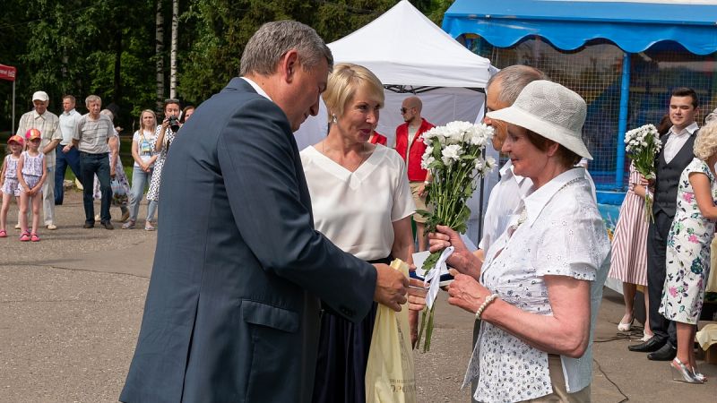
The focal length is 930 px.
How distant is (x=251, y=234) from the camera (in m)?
2.48

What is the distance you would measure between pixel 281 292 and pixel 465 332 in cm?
529

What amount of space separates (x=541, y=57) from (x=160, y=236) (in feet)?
28.5

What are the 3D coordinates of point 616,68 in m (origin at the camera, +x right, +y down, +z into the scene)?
(3.00, -1.55, 10.77)

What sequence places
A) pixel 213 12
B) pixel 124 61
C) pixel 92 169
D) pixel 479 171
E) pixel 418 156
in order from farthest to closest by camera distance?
1. pixel 124 61
2. pixel 213 12
3. pixel 92 169
4. pixel 418 156
5. pixel 479 171

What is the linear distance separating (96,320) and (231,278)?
554 centimetres

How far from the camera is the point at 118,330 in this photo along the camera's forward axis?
7375mm

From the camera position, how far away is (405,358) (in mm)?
3482

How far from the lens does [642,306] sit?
8164mm

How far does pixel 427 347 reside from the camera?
143 inches

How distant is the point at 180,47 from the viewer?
3828 centimetres

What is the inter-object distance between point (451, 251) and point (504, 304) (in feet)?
1.97

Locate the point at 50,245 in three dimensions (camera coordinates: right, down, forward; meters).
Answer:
(-3.92, 0.56, 11.77)

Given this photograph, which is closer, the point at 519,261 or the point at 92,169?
the point at 519,261

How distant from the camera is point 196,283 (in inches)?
99.7

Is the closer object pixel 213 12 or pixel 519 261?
pixel 519 261

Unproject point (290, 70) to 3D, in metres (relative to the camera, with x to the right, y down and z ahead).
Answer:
(-0.20, -0.40, 2.80)

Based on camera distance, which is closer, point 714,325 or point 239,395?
point 239,395

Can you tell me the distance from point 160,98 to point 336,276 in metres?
34.1

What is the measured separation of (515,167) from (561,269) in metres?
0.41

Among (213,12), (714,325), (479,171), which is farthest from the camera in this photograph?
(213,12)

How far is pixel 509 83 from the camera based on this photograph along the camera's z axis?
355 cm

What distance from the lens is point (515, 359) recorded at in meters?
2.83
